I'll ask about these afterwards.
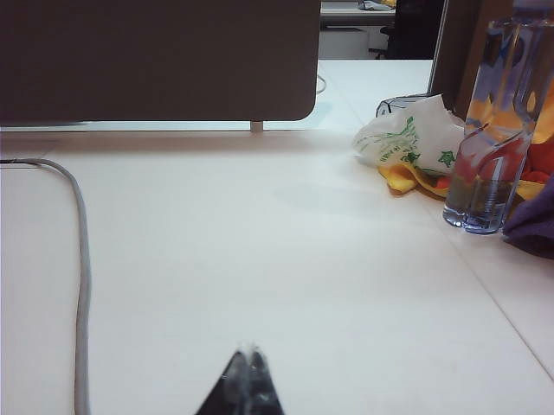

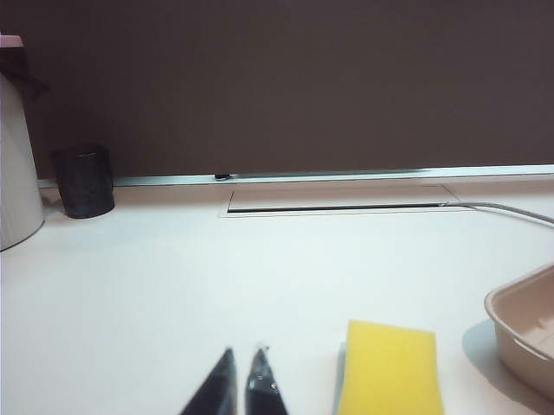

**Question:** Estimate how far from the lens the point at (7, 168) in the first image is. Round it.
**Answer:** 56 cm

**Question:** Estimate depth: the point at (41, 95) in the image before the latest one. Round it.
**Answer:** 62 cm

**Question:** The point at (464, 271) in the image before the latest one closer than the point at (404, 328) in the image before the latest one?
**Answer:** Nope

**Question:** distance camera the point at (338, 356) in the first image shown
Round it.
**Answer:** 28 cm

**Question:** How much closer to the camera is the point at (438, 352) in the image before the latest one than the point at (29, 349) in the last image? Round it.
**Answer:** 6 cm

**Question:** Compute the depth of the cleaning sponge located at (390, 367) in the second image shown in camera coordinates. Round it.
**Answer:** 27 cm

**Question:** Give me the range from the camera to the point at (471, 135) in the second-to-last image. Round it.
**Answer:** 38 cm

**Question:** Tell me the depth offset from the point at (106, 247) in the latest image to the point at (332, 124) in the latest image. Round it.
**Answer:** 15 cm

